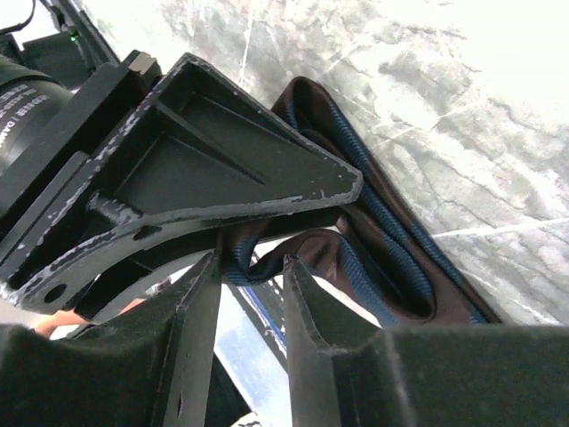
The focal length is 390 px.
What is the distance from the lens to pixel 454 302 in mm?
145

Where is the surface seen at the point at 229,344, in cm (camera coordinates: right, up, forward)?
(-8.5, -20.1, 58.9)

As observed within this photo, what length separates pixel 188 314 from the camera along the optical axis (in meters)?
0.084

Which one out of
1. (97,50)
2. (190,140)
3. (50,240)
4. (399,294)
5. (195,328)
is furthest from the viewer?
(97,50)

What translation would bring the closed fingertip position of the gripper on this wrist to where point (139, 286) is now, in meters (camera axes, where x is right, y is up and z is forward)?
(-0.051, -0.014, 0.018)

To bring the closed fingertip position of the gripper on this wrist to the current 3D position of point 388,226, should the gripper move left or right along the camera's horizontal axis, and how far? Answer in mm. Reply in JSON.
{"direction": "right", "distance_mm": 55}

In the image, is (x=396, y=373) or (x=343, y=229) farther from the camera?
(x=343, y=229)

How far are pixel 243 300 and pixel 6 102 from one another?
12.11 inches

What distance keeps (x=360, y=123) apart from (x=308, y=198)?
1.57 inches

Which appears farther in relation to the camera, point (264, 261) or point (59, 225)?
point (264, 261)

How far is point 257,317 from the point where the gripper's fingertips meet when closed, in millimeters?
263

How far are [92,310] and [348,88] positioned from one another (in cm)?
13.8

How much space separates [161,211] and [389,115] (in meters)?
0.088

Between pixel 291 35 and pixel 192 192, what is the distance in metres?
0.081

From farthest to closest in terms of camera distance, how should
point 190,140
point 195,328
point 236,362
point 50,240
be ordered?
point 236,362 > point 190,140 > point 50,240 > point 195,328

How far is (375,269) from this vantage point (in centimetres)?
16.4

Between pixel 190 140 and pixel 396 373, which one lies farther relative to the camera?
pixel 190 140

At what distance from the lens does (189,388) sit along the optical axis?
3.25 inches

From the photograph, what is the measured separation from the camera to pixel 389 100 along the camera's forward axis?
0.451 ft

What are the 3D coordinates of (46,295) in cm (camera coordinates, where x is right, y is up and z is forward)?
(-7.5, -2.6, 11.7)

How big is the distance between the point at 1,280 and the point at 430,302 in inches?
5.67

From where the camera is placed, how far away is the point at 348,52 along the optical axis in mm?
142

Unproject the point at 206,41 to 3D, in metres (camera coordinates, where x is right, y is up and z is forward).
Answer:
(-0.045, 0.100, 0.221)

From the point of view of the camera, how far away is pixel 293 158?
0.145 meters

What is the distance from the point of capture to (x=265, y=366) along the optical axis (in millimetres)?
468

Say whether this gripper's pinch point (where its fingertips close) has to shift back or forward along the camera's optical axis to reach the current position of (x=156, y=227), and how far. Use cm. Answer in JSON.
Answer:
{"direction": "back", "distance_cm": 2.4}

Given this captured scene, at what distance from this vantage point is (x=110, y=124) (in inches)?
5.49
